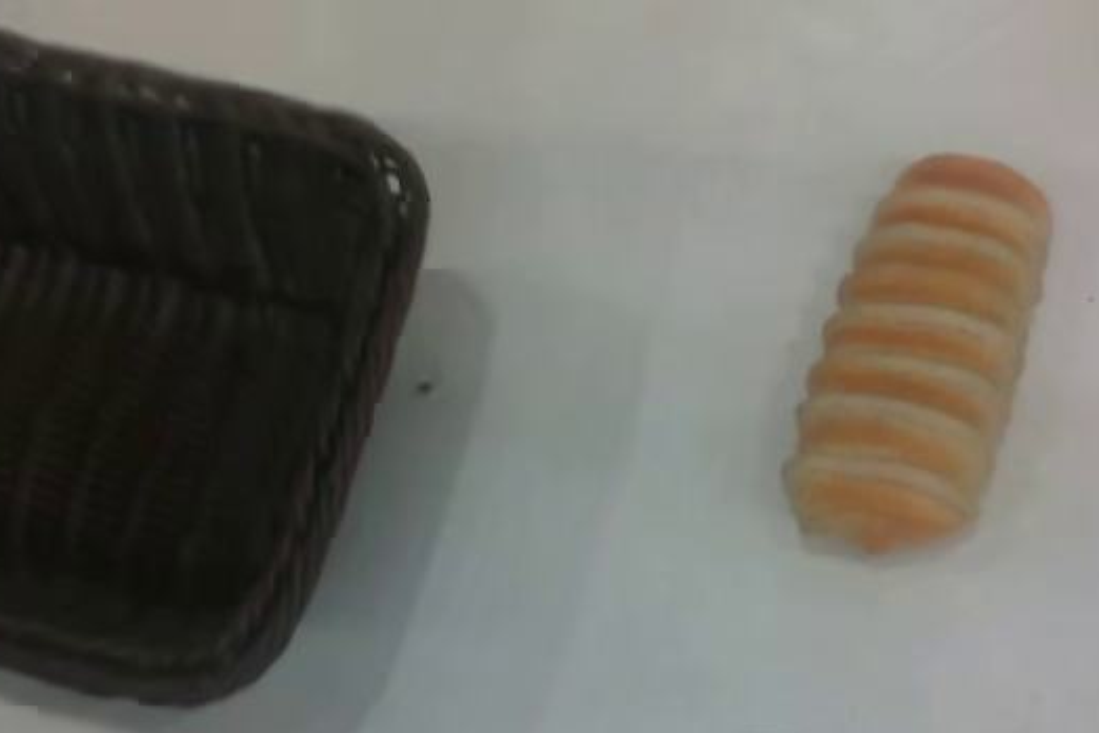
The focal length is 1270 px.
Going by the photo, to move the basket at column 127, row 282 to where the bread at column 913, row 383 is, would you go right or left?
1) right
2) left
1)

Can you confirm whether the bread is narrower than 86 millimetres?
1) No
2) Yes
2)

